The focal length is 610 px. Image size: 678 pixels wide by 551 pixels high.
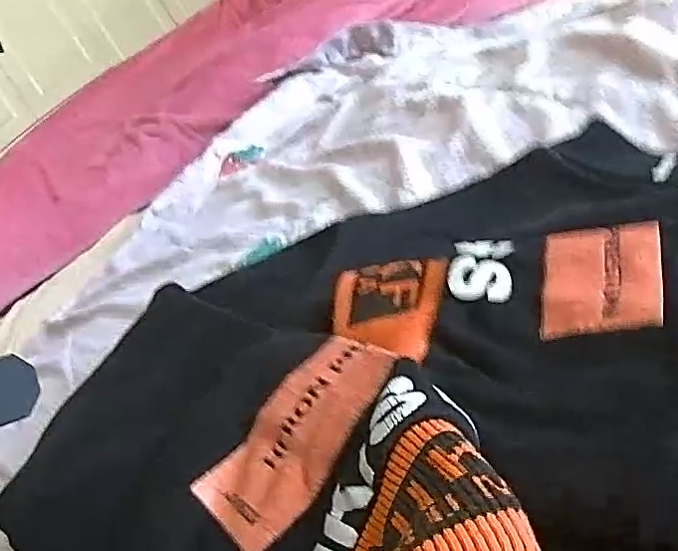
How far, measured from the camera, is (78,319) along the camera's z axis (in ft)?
1.53

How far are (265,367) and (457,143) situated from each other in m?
0.19

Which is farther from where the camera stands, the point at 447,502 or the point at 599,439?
the point at 599,439

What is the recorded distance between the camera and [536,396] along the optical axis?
163 millimetres

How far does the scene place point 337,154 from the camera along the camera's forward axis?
17.08 inches

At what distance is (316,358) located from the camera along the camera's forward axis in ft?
0.66

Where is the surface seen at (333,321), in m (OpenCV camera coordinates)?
(-0.002, 0.018, 0.239)

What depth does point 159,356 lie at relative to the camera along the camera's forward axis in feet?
0.92

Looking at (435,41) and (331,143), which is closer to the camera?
(331,143)

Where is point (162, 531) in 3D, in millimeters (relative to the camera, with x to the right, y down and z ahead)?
(-59, 80, 180)

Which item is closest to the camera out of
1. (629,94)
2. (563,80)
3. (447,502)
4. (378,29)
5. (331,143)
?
(447,502)

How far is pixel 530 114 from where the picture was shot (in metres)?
0.34

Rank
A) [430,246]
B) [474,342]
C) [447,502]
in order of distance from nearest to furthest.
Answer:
[447,502], [474,342], [430,246]

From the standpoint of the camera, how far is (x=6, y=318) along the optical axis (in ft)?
2.52

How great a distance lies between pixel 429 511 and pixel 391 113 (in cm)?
38.2

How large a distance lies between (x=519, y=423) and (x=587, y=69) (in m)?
0.28

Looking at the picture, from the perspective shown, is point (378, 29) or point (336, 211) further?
point (378, 29)

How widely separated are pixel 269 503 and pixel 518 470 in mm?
71

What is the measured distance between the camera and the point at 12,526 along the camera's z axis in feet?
0.68

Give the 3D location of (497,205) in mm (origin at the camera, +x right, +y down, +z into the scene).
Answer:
(66, -31, 253)

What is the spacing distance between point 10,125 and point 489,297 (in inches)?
90.59

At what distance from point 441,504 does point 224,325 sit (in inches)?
7.38

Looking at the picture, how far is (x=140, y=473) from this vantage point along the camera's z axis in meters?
0.21
